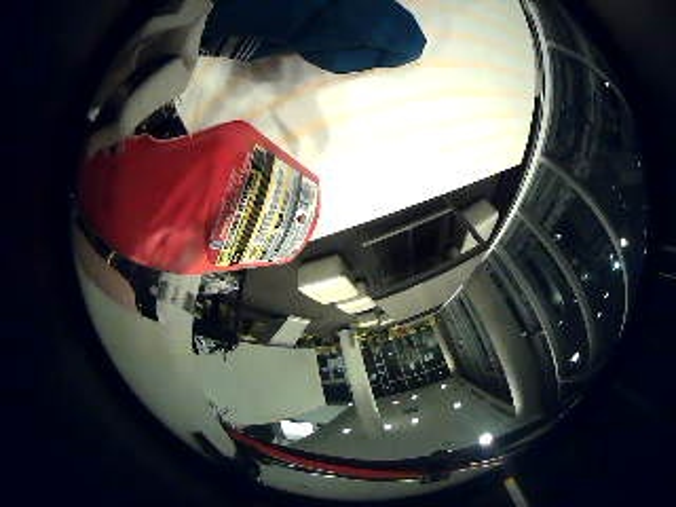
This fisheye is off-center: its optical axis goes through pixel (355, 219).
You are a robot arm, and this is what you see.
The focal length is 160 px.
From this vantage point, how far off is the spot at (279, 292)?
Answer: Somewhere near 2.05 m.
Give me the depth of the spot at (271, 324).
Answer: Close to 2.79 m.
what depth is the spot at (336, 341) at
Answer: 4.81 m or so.
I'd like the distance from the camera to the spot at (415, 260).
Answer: About 2.17 m.
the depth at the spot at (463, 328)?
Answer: Estimated at 3.47 m.
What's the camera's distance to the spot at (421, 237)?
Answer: Roughly 1.79 m from the viewpoint.
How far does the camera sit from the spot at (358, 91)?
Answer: Depth: 0.23 m.
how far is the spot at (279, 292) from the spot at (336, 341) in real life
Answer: 4.54 m or so.
